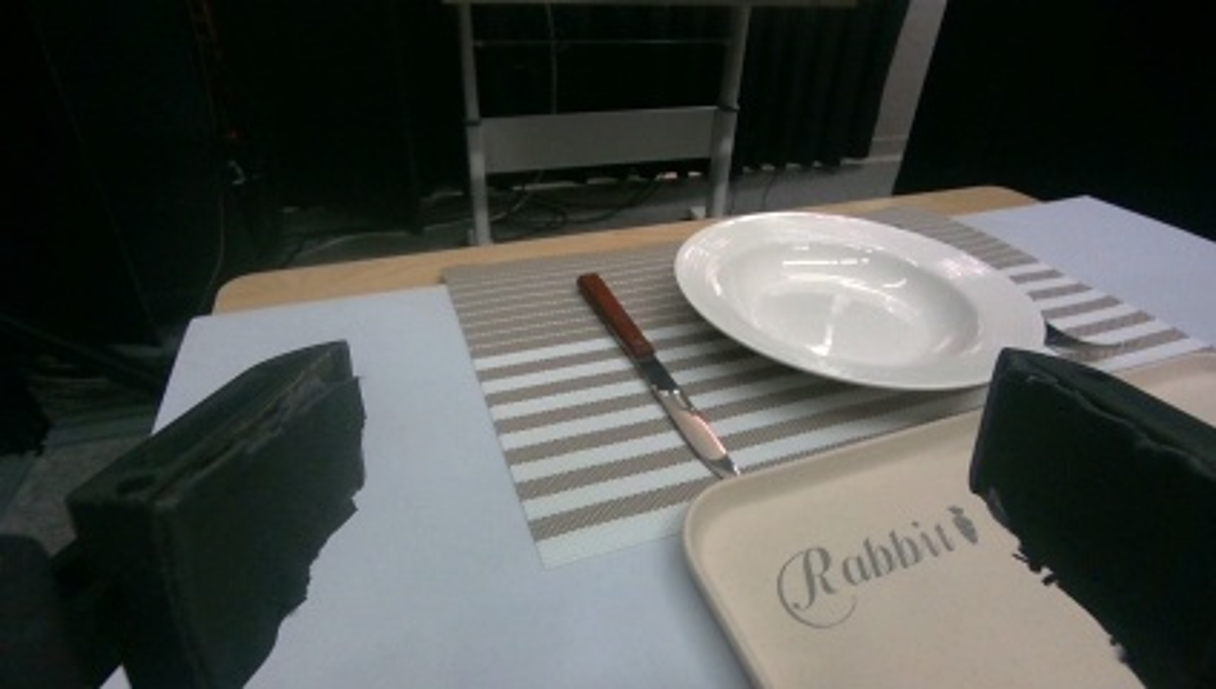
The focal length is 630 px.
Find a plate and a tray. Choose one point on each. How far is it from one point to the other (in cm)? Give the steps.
Plate: pixel (850, 297), depth: about 42.2 cm
Tray: pixel (867, 584), depth: about 24.1 cm
Offset in the image plane: about 14.1 cm
Depth offset = 42.2 - 24.1 = 18.1 cm
Straight-line distance = sqrt(offset in the image plane^2 + depth offset^2) = sqrt(14.1^2 + 18.1^2) = 22.9 cm
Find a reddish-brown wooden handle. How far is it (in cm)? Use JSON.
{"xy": [592, 288], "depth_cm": 41.4}
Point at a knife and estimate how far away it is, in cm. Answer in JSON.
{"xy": [686, 417], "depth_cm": 31.9}
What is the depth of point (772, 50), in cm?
224.4
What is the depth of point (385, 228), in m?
1.90
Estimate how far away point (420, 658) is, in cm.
21.4
